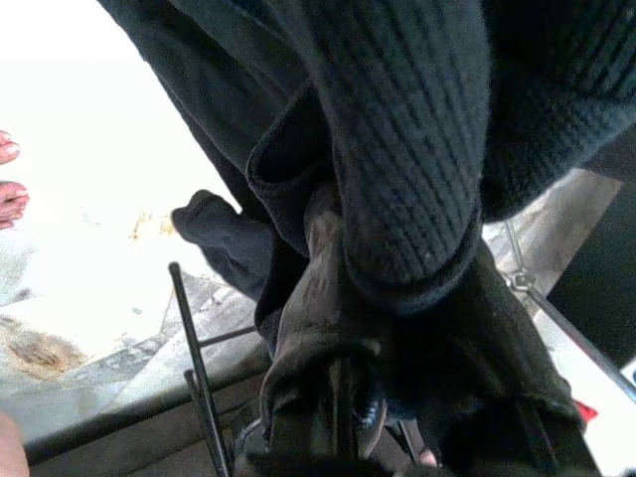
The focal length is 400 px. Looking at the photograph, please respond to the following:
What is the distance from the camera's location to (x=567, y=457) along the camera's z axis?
6.2 cm

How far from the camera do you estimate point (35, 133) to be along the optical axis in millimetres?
642

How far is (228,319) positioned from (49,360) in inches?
17.38

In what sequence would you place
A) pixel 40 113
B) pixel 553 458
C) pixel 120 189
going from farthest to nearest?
pixel 120 189
pixel 40 113
pixel 553 458

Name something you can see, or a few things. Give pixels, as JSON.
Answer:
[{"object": "garment", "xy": [408, 148]}]

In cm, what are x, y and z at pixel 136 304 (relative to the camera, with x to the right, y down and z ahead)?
(-45.6, 17.4, 99.9)

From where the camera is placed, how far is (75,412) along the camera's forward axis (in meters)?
1.10

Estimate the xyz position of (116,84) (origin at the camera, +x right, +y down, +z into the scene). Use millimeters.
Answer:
(-329, -244, 649)

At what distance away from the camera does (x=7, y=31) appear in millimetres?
535

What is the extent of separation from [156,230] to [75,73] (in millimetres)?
360

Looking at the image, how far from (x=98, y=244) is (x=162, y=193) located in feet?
0.58

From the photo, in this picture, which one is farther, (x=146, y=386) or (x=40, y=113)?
(x=146, y=386)

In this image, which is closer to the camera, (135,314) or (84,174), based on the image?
(84,174)

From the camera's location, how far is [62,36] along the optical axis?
569 mm

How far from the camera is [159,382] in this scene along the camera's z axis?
1.18 m

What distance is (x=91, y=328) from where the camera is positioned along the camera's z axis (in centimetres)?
97.4

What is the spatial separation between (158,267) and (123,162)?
30.4cm

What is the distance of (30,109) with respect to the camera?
24.18 inches
